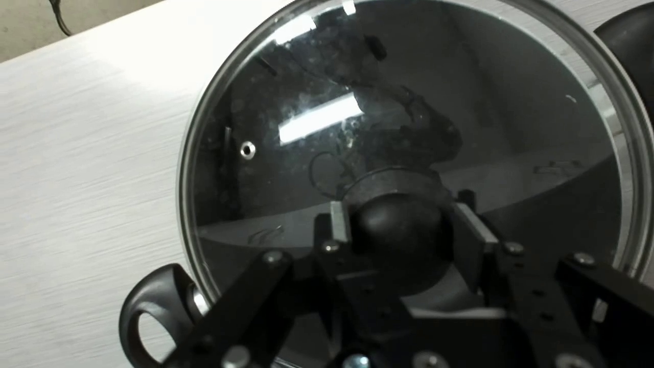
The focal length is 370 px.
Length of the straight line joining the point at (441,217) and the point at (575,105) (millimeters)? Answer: around 90 mm
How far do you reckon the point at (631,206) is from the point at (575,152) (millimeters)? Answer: around 37 mm
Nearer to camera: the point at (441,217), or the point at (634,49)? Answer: the point at (441,217)
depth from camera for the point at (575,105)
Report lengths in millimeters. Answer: around 176 mm
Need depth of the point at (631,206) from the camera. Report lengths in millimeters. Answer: around 179 mm
